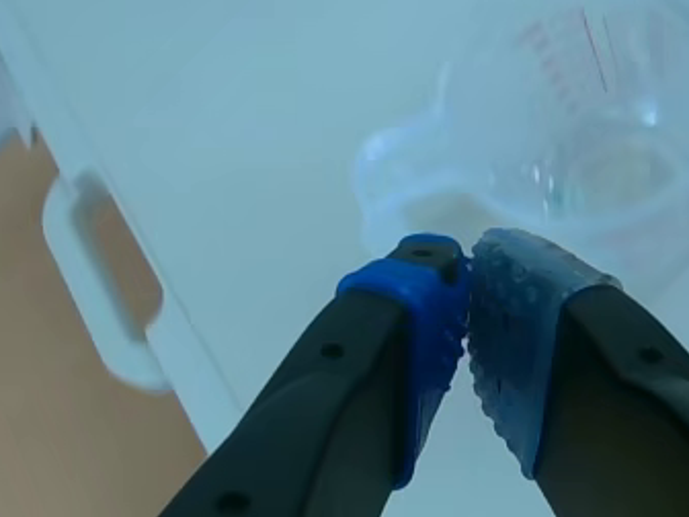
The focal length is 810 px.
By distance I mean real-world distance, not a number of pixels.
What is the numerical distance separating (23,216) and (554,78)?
553mm

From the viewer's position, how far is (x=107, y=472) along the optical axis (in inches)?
23.97

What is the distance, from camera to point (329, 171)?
1.220 ft

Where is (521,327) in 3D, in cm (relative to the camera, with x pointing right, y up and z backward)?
(2.5, -0.9, -11.1)

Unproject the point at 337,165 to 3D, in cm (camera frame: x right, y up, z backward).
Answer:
(-0.3, 4.3, -37.1)

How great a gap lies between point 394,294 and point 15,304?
0.667 m

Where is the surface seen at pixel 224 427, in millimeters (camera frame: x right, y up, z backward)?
(-48, -69, -333)

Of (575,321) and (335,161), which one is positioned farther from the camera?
(335,161)

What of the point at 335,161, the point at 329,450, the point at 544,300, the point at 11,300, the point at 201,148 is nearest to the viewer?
the point at 329,450

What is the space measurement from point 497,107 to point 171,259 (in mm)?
165

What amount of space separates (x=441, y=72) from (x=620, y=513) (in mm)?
305

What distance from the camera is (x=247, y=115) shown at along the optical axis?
40.3 centimetres

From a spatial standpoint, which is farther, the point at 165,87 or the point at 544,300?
the point at 165,87

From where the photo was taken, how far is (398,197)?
0.351m

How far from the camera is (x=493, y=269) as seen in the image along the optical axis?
119mm

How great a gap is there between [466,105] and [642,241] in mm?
103

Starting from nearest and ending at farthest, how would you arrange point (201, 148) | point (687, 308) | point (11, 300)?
point (687, 308), point (201, 148), point (11, 300)

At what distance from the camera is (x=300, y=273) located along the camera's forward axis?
0.355 m

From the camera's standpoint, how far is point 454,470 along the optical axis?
0.972ft

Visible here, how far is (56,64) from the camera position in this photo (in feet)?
1.542

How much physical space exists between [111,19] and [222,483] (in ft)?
1.459

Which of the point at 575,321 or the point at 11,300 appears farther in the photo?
the point at 11,300

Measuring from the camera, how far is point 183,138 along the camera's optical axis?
41.2 centimetres
